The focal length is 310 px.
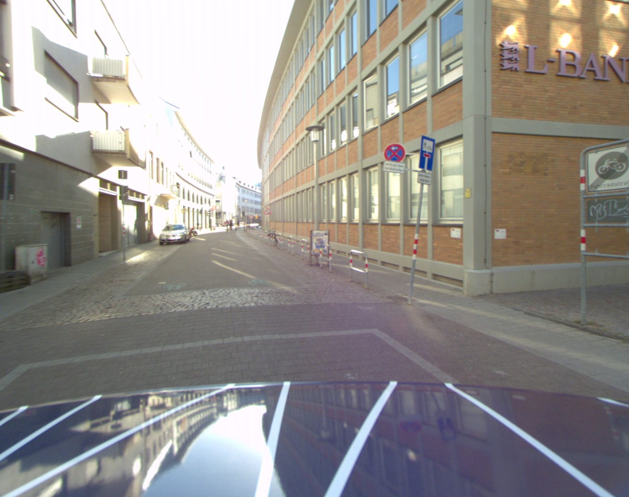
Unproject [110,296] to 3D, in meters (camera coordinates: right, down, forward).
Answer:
(-4.83, 1.13, 7.12)

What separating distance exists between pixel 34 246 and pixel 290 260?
28.0ft

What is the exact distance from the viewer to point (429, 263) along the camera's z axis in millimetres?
8204

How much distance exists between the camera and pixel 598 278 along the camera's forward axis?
301 inches

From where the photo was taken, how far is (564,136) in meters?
7.32

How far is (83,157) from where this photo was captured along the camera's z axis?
1123 centimetres

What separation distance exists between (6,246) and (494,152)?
1159 centimetres

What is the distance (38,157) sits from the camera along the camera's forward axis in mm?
8231

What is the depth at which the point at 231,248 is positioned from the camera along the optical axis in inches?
707

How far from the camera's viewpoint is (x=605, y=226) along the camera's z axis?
187 inches

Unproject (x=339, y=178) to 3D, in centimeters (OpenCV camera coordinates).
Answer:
(101, -303, 1348)

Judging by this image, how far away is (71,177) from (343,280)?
33.8ft

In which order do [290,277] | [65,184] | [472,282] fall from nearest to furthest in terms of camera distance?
[472,282]
[290,277]
[65,184]

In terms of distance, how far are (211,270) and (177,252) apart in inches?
279

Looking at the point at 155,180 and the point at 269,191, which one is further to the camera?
the point at 269,191

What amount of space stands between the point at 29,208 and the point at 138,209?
1403 centimetres

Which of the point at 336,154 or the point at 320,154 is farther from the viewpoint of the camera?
the point at 320,154

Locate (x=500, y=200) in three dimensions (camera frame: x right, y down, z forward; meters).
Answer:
(3.89, -1.04, 6.97)

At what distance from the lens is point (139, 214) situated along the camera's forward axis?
21.5 meters

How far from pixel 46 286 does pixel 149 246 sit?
1286cm

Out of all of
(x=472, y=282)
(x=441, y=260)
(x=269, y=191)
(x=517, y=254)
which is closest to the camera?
(x=472, y=282)

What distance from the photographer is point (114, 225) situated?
529 inches

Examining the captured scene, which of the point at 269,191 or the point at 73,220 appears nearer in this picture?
the point at 73,220
